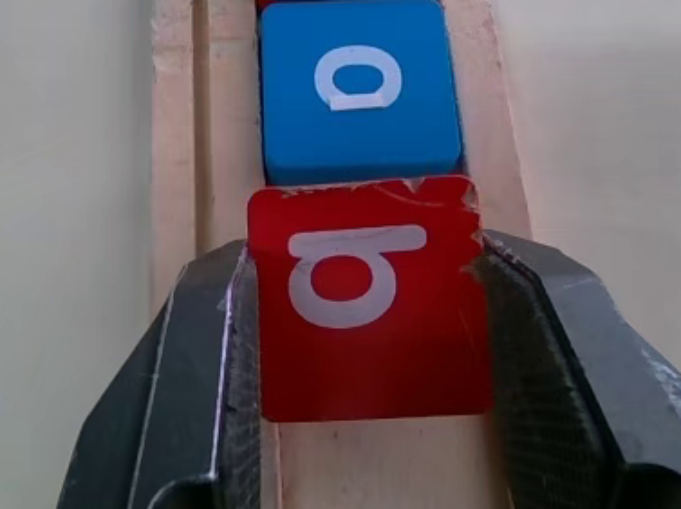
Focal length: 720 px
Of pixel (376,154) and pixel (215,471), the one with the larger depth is pixel (376,154).
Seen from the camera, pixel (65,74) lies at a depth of 12.6 centimetres.
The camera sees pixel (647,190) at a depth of 12.1 centimetres.
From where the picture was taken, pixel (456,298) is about 9.8 centimetres away.
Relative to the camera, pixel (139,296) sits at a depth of 11.5 centimetres.
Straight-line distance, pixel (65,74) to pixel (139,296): 4.5 centimetres.
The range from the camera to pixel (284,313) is 9.8 centimetres.
